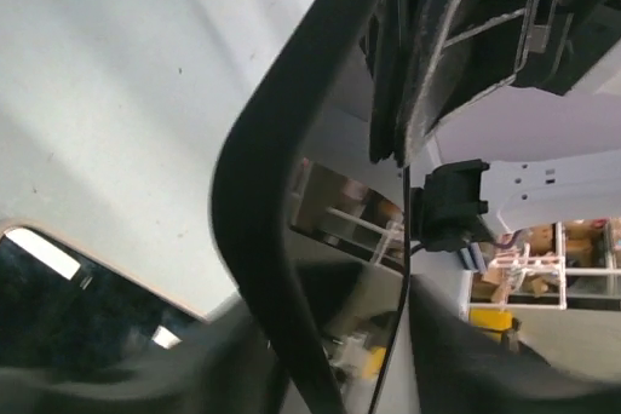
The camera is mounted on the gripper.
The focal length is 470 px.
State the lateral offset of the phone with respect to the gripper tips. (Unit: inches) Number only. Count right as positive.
-5.5
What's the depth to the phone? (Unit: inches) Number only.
8.5
